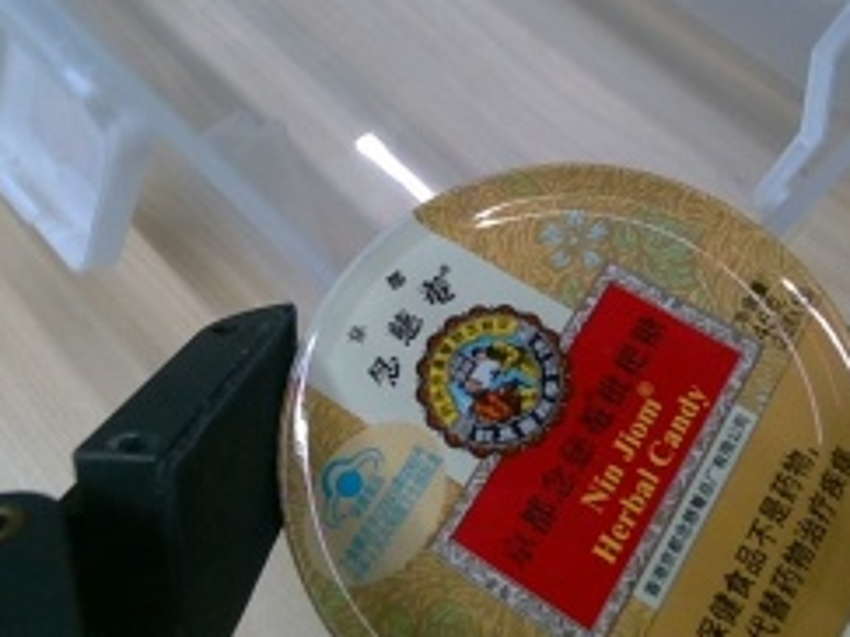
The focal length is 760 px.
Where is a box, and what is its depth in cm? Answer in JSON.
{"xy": [383, 36], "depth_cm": 30.8}
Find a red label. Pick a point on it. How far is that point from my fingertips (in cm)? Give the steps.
Where the fingertips would meet: at (552, 337), depth: about 11.2 cm
Red label: at (557, 519), depth: about 7.9 cm
Ahead = object depth - fingertip depth = 7.9 - 11.2 = -3.3 cm
Right of the fingertips: about -0.2 cm
Down from the fingertips: about 1.7 cm
Distance = sqrt(ahead^2 + right^2 + down^2) = sqrt((-3.3)^2 + (-0.2)^2 + 1.7^2) = 3.7 cm
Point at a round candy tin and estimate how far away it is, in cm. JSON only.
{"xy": [582, 456], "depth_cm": 8.1}
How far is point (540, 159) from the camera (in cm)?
28.4
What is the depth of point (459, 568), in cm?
7.8
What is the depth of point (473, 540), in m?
0.08
